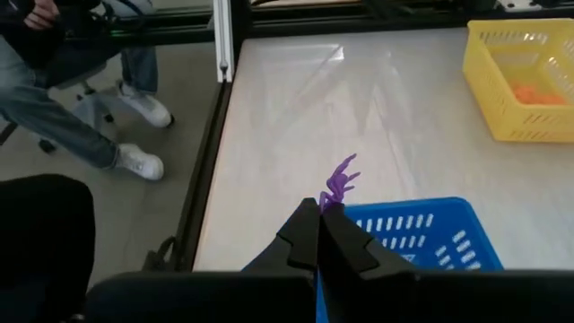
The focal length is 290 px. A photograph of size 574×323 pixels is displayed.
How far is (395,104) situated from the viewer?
1.093 ft

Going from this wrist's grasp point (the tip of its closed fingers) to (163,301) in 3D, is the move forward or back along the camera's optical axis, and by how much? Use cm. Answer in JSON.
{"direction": "back", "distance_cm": 7.4}

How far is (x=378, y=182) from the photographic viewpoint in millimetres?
270

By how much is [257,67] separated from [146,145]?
91.5cm

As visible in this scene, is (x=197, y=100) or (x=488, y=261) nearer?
(x=488, y=261)

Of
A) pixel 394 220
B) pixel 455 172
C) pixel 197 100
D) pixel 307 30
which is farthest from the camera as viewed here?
pixel 197 100

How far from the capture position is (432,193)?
10.21 inches

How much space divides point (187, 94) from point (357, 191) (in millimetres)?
1253

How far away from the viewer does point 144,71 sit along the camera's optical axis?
99.2 centimetres

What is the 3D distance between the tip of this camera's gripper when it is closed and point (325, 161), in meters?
0.183

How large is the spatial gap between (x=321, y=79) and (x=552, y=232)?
274mm

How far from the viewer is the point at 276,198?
266 mm

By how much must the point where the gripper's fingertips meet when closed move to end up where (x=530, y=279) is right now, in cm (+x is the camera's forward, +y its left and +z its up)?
(-7.4, -1.8, 0.4)

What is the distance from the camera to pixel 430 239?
0.663 feet

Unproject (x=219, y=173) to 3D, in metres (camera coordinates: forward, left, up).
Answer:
(0.288, 0.072, -0.012)

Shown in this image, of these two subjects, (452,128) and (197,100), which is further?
(197,100)

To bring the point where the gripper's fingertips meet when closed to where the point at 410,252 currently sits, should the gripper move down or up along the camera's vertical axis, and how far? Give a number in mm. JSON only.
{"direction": "down", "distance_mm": 49}

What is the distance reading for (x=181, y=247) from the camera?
0.241 metres

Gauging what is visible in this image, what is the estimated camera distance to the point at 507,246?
0.739ft

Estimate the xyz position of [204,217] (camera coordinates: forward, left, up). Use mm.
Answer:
(260, 79, -50)

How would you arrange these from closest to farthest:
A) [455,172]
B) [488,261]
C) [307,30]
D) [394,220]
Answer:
[488,261], [394,220], [455,172], [307,30]

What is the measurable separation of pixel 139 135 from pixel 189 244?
3.613ft

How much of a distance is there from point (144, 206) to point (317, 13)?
2.740 feet

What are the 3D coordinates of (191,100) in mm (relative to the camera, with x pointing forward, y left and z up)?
(1311, 456, 275)

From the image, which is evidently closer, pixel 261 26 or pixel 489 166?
pixel 489 166

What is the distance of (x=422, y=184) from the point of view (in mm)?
266

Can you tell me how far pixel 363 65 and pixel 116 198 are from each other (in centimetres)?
96.9
